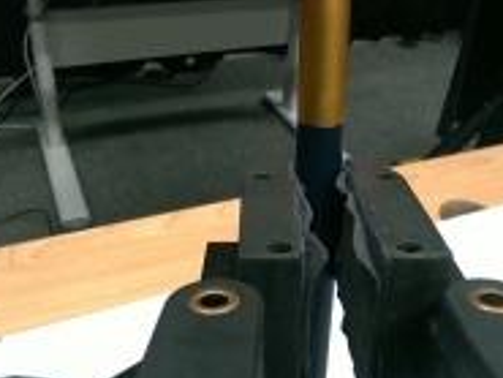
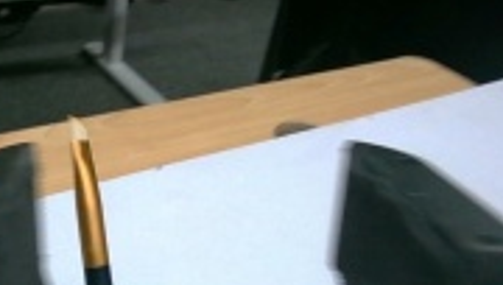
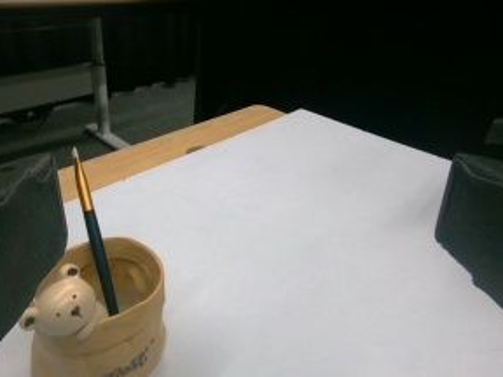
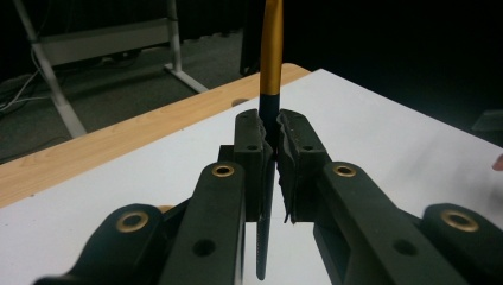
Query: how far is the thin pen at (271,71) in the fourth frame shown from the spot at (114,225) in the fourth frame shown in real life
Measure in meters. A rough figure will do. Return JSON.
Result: {"estimate_m": 0.07}
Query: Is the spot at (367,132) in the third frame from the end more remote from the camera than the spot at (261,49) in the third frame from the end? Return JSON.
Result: {"estimate": false}
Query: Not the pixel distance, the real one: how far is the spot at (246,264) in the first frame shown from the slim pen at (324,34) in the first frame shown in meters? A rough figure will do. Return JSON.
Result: {"estimate_m": 0.04}
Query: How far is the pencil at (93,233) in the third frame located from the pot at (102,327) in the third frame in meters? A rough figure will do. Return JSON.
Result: {"estimate_m": 0.06}
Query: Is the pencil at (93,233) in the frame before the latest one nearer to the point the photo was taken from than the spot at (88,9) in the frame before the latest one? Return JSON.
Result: {"estimate": true}
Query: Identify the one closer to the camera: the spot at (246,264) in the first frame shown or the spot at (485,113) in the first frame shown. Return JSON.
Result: {"estimate": "spot at (246,264) in the first frame shown"}
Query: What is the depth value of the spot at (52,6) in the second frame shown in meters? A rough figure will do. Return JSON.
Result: {"estimate_m": 2.22}
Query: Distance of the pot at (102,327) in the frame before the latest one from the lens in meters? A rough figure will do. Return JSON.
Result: {"estimate_m": 0.19}
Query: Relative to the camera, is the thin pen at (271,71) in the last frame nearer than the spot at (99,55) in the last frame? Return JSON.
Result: {"estimate": true}
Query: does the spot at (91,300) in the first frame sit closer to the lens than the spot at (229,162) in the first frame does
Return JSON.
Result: {"estimate": true}
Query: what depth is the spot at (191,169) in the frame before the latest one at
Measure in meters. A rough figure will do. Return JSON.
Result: {"estimate_m": 0.48}
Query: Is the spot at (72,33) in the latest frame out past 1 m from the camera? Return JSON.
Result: {"estimate": true}
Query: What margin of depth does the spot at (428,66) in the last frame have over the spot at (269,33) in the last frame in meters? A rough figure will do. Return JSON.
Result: {"estimate_m": 0.64}
